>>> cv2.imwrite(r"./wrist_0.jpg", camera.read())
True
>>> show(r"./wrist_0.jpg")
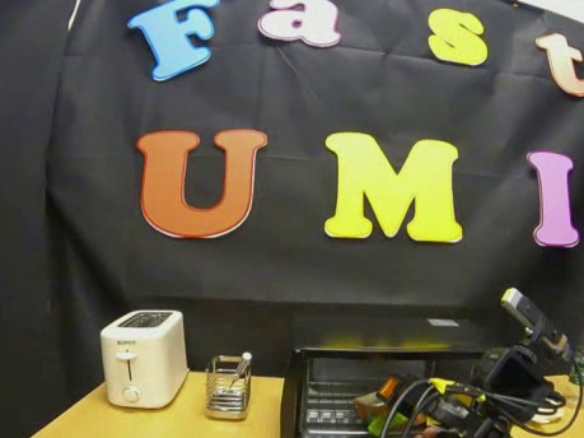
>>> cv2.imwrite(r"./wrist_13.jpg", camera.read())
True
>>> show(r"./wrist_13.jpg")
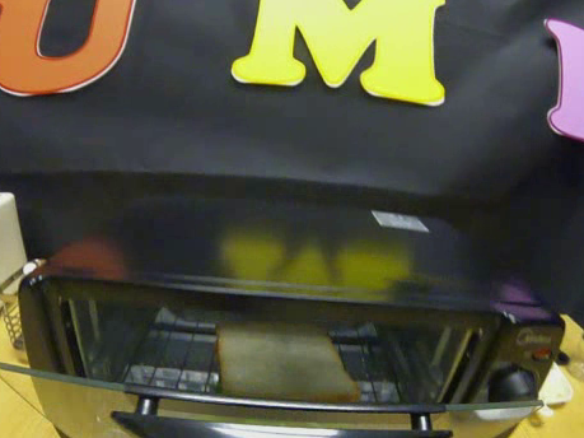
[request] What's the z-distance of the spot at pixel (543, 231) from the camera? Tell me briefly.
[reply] I'd say 0.637m.
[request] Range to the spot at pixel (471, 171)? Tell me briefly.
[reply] That's 0.609m.
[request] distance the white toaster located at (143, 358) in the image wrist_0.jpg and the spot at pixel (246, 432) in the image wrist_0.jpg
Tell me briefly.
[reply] 0.215m or so.
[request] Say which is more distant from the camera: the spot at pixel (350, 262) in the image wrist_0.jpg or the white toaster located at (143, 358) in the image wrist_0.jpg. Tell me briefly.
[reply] The spot at pixel (350, 262) in the image wrist_0.jpg is further away.
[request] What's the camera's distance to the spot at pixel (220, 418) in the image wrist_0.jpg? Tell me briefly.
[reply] I'd estimate 0.577m.
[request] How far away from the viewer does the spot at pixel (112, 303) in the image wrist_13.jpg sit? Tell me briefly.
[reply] 0.186m from the camera.
